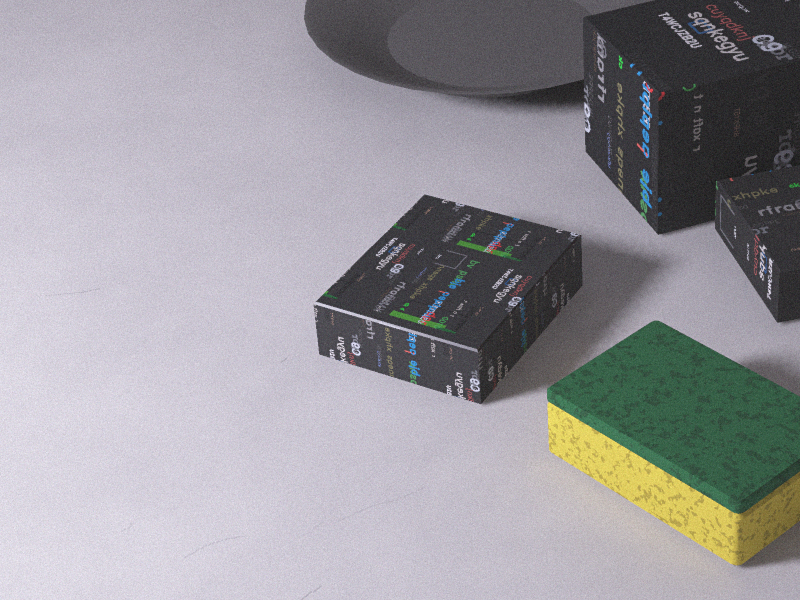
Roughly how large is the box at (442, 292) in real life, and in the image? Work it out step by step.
True size: about 8.4 cm
Opposite edges: (353, 265), (547, 324)
Size in pixels = sqrt((547 - 353)^2 + (324 - 265)^2) = 203 px
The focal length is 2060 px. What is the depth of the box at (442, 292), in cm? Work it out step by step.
Distance from the camera = focal length * true size / size in pixels = 2060 * 8.4 / 203 = 85.2 cm
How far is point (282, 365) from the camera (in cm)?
85.0
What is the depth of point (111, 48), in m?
1.087
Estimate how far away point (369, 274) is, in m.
0.851
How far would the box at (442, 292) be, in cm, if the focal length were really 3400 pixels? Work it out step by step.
Distance from the camera = focal length * true size / size in pixels = 3400 * 8.4 / 203 = 140.7 cm
